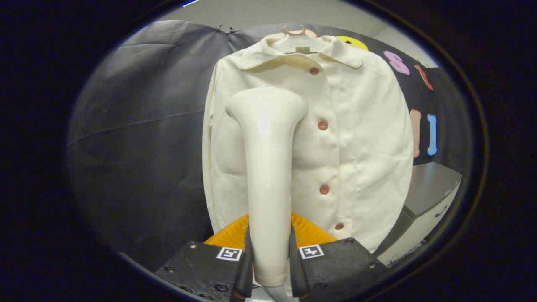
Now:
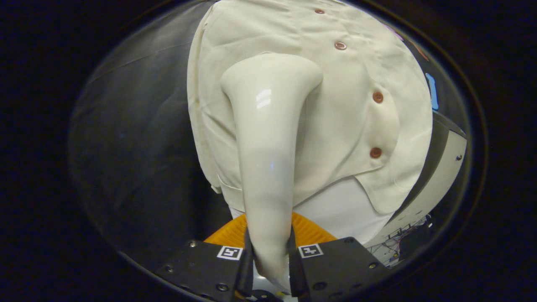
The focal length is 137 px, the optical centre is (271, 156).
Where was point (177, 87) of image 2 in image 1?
[191, 169]
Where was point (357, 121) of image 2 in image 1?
hidden
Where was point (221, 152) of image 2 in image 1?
hidden
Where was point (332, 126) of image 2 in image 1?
hidden
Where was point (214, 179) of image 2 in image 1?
hidden
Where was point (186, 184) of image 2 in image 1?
hidden
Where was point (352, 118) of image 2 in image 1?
hidden
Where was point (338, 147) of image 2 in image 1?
hidden
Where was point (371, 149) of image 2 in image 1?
hidden
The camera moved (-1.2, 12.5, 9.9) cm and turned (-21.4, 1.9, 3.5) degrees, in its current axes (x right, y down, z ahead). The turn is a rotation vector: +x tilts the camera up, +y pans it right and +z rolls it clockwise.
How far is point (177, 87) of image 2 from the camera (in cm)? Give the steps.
Match in image 1: (191, 169)
Lens distortion: too large to triangulate
Estimated depth ~ 24.1 cm
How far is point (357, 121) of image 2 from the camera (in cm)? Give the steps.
Match in image 1: hidden, so can't triangulate
Estimated depth ~ 12.8 cm
